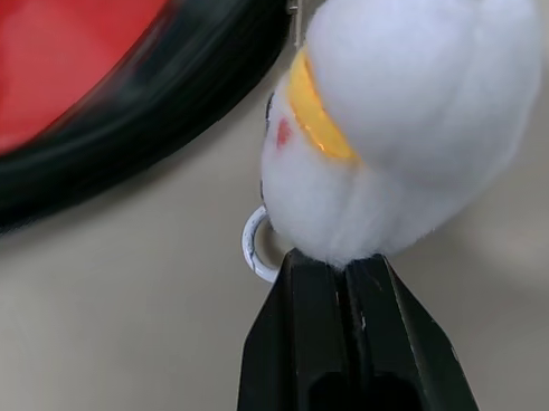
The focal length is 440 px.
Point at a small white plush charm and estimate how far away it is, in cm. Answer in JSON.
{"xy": [407, 111], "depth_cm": 6.2}
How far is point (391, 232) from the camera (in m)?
0.08
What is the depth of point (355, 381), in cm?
6.6
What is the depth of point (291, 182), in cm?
7.7
